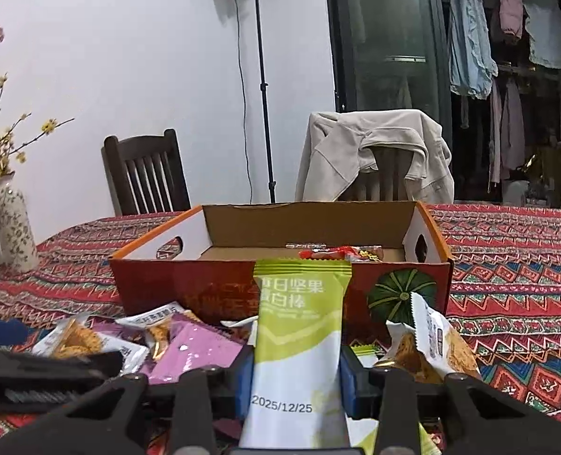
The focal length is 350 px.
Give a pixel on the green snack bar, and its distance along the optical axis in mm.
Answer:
(298, 345), 131 mm

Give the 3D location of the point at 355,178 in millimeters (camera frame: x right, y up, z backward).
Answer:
(275, 184, -1273)

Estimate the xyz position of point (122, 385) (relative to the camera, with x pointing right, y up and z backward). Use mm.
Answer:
(-42, -40, -78)

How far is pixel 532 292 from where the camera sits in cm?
32.0

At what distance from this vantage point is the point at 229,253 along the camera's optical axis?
52.9 cm

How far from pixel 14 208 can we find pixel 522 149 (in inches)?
148.32

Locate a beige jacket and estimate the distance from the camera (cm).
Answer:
(340, 159), 124.7 cm

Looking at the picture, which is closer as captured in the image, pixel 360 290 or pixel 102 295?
pixel 360 290

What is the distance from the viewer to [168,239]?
0.449m

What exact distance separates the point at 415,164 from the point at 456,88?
163.8 centimetres

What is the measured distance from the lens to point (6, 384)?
104 millimetres

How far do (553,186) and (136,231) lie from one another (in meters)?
4.043

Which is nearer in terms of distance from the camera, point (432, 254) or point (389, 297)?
point (389, 297)

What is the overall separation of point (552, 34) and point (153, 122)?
312.0 cm

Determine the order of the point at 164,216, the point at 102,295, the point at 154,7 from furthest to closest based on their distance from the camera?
the point at 154,7
the point at 164,216
the point at 102,295

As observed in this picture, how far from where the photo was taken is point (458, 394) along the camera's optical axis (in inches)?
2.78

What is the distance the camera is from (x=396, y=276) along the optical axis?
26.3 cm

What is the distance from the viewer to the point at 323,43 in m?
1.841

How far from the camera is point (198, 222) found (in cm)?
52.7
